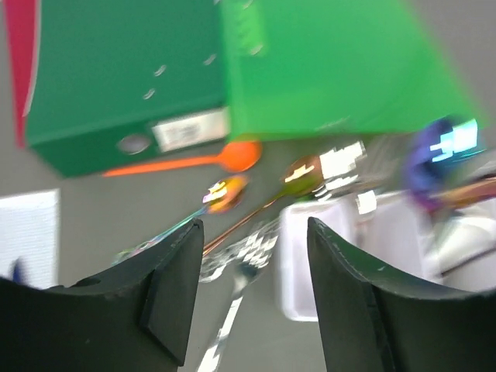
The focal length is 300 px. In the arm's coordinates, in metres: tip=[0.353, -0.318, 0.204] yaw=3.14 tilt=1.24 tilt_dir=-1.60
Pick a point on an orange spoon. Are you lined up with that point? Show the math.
Orange spoon: pixel (238, 156)
Going straight down, the gripper lands at: (243, 267)
Offset right in the image ≈ -0.008 m
Offset up in the image ≈ 0.120 m
Image right, in the arm's axes = (cos(yaw), sin(yaw)) = (cos(3.14), sin(3.14)) = (-1.000, 0.002)
Image up, in the arm's axes = (-sin(yaw), cos(yaw)) = (-0.002, -1.000)
Move = offset right * image right + offset up * image up = -0.008 * (-1.000, 0.002) + 0.120 * (-0.002, -1.000) = (0.008, -0.120) m
Goal = tip + move = (0.353, -0.318) + (0.008, -0.120) = (0.361, -0.438) m
Length of the move = sqrt(0.008^2 + (-0.120)^2) = 0.120 m
Lined up (within 0.02 m)? 0.120 >= 0.02, so no
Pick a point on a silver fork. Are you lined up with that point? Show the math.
Silver fork: pixel (250, 265)
Going straight down, the gripper lands at: (243, 267)
Offset right in the image ≈ 0.008 m
Offset up in the image ≈ 0.002 m
Image right, in the arm's axes = (cos(yaw), sin(yaw)) = (cos(3.14), sin(3.14)) = (-1.000, 0.002)
Image up, in the arm's axes = (-sin(yaw), cos(yaw)) = (-0.002, -1.000)
Move = offset right * image right + offset up * image up = 0.008 * (-1.000, 0.002) + 0.002 * (-0.002, -1.000) = (-0.008, -0.002) m
Goal = tip + move = (0.353, -0.318) + (-0.008, -0.002) = (0.345, -0.320) m
Length of the move = sqrt((-0.008)^2 + (-0.002)^2) = 0.008 m
Lined up (within 0.02 m)? 0.008 < 0.02, so yes
